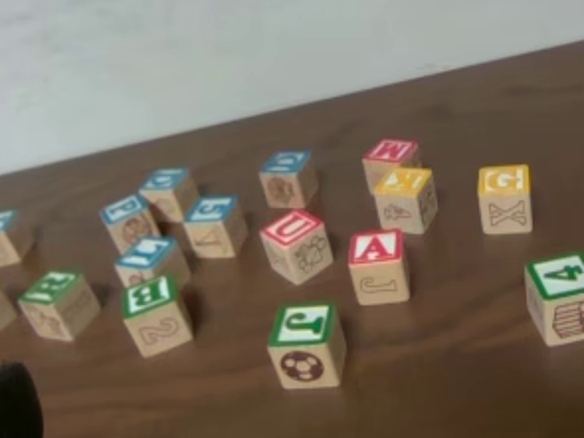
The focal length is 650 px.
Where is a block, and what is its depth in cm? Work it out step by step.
Pixel: (565, 282)
Opposite edges: (557, 259), (575, 340)
Size in pixels = √((575 - 557)² + (340 - 259)²) = 83 px
Real size ≈ 4.0 cm
Depth = focal length × real size / size in pixels = 650 × 4.0 / 83 = 31.3 cm
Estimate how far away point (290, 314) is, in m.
0.326
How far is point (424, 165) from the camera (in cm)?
48.4
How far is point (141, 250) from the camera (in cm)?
40.3
